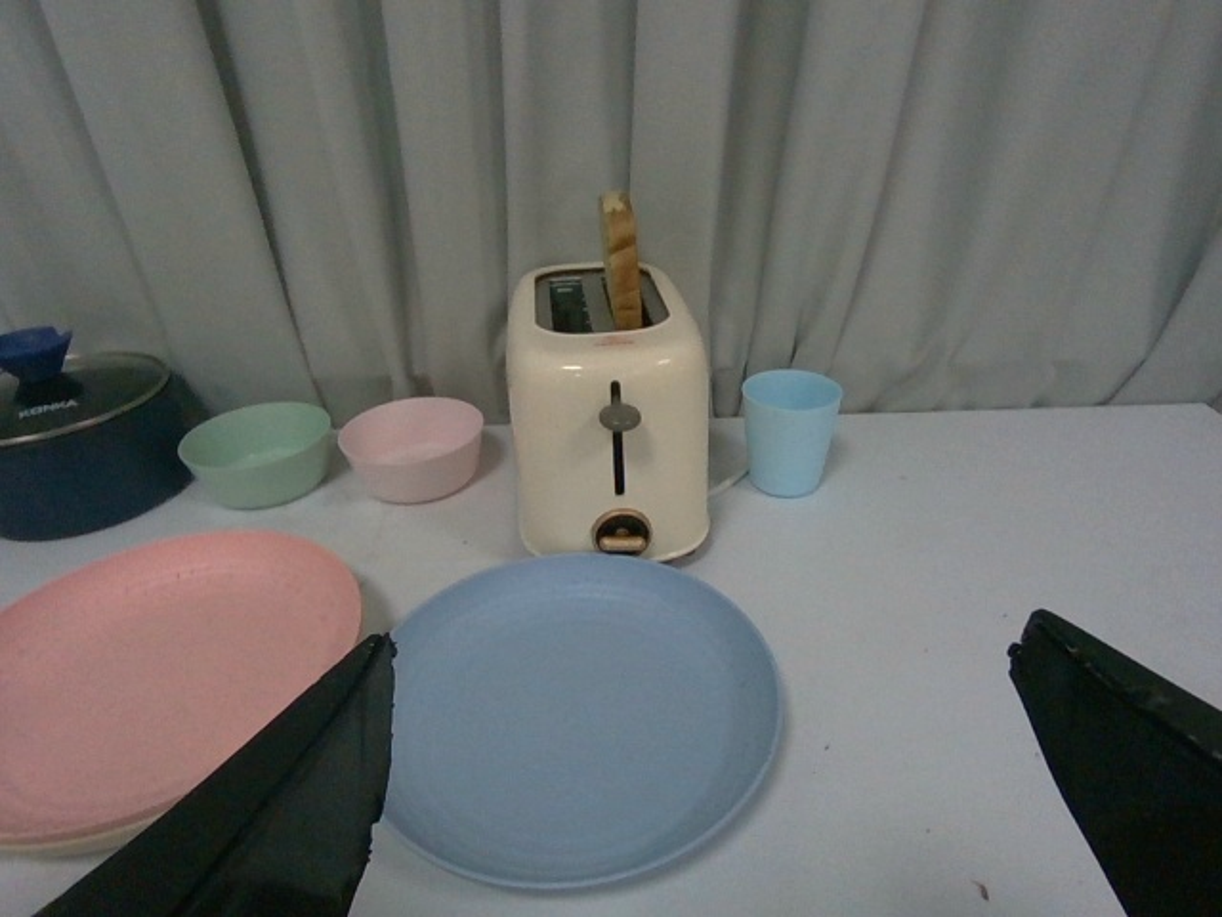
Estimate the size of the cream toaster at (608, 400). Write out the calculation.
True span ≈ 18.5 cm
Edges: (608, 298), (608, 551)
Apparent span = 551 − 298 = 253 px
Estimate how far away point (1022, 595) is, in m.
0.505
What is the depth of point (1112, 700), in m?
0.081
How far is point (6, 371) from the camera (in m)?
0.581
